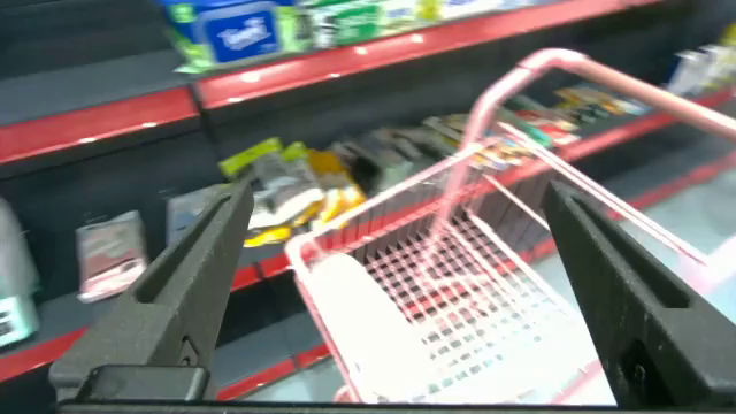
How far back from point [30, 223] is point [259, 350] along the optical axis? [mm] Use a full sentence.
How much farther point [259, 350] is than point [30, 223] from the camera: 237 mm.
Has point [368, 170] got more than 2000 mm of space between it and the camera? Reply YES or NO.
NO
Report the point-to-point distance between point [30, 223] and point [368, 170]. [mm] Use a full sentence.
The real-world distance between point [30, 223] and point [368, 170] is approximately 776 mm.
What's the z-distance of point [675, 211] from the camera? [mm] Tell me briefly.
The camera depth at point [675, 211] is 1546 mm.
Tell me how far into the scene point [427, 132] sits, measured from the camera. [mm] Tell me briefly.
Point [427, 132] is at a depth of 1052 mm.
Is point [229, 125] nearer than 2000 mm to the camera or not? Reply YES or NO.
YES
